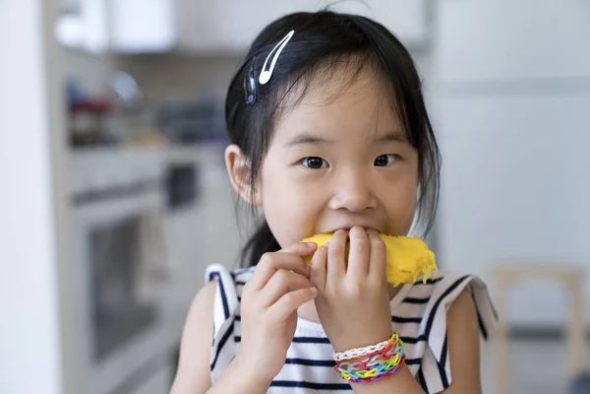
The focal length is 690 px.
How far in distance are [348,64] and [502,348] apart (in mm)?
1944

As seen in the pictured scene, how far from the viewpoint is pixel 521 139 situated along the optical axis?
3133mm

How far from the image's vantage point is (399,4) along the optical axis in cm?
344

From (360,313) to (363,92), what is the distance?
0.23 m

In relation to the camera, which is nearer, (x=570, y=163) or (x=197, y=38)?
(x=570, y=163)

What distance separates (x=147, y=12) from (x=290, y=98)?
309 centimetres

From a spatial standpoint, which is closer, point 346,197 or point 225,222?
point 346,197

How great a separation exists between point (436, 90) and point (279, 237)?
2633 millimetres

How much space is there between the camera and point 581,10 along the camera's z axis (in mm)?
3088

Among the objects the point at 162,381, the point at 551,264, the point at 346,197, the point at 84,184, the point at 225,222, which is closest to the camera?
the point at 346,197

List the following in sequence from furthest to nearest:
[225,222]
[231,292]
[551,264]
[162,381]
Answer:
[225,222]
[551,264]
[162,381]
[231,292]

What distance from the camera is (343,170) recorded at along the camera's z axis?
2.30 ft

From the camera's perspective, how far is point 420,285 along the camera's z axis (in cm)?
85

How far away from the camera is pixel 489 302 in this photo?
2.78 feet

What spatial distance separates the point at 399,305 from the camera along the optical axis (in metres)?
0.83

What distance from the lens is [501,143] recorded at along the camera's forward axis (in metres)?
3.14

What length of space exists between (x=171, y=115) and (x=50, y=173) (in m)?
2.20

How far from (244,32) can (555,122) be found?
1672 millimetres

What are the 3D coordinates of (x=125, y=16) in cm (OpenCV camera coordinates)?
(-88, -94, 358)

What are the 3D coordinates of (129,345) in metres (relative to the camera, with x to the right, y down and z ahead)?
(-0.53, 0.48, 2.21)

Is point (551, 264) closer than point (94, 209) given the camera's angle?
No

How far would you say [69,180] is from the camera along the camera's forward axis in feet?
5.39

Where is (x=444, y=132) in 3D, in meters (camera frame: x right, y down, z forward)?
(0.67, -0.29, 3.10)
